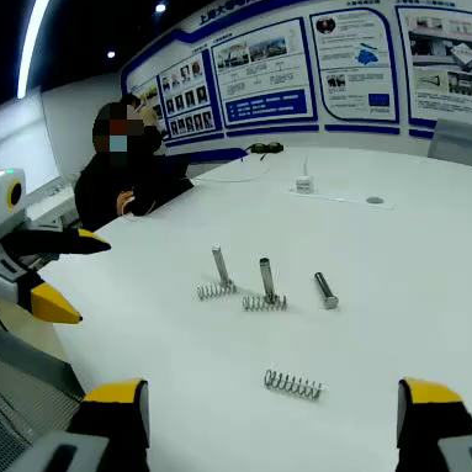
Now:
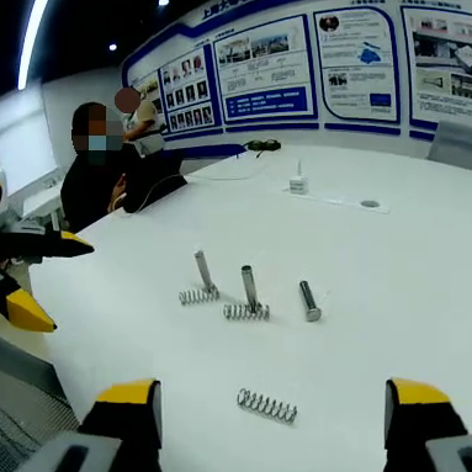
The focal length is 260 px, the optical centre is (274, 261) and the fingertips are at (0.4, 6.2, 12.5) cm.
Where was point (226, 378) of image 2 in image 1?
[247, 364]
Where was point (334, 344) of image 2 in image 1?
[351, 331]
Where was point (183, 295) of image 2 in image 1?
[200, 289]
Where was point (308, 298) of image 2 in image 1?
[324, 288]
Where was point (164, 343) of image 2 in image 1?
[183, 335]
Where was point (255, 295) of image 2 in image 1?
[272, 286]
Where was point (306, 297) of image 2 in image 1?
[322, 287]
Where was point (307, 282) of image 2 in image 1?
[322, 273]
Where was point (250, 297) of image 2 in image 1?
[268, 289]
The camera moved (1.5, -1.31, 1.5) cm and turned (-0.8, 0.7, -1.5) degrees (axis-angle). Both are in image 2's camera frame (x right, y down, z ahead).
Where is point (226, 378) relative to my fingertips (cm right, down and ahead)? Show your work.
In image 1: (247, 364)
Lens distortion: too large to triangulate
Estimated depth ≈ 22.6 cm
Right of the camera ≈ -4.6 cm
Down from the camera ≈ 11.2 cm
Offset = (right, down, depth) − fingertips = (-4.6, 11.2, 22.6) − (0.4, 6.2, 12.5) = (-5.0, 5.0, 10.1) cm
Between the fingers? no
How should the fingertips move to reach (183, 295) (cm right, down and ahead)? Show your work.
In image 1: (200, 289)
Lens distortion: too large to triangulate
Estimated depth ≈ 32.6 cm
Right of the camera ≈ -12.1 cm
Down from the camera ≈ 4.5 cm
Offset = (right, down, depth) − fingertips = (-12.1, 4.5, 32.6) − (0.4, 6.2, 12.5) = (-12.5, -1.7, 20.1) cm
Between the fingers? no
